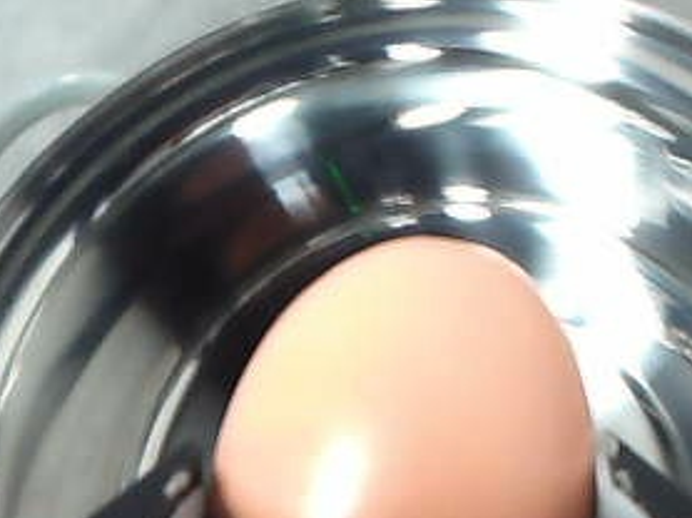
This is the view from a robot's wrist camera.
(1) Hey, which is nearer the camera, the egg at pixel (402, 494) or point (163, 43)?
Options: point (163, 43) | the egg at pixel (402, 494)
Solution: the egg at pixel (402, 494)
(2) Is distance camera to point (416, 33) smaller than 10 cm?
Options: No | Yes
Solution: No
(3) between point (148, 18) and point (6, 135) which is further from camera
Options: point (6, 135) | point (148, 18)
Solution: point (148, 18)
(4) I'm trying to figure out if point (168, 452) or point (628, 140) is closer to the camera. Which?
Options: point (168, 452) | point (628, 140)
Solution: point (628, 140)
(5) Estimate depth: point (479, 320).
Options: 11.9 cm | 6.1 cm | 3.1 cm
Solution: 11.9 cm
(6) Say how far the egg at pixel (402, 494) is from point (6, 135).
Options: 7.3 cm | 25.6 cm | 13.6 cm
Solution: 25.6 cm
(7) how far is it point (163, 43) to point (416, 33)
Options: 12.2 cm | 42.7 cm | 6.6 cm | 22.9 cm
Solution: 22.9 cm
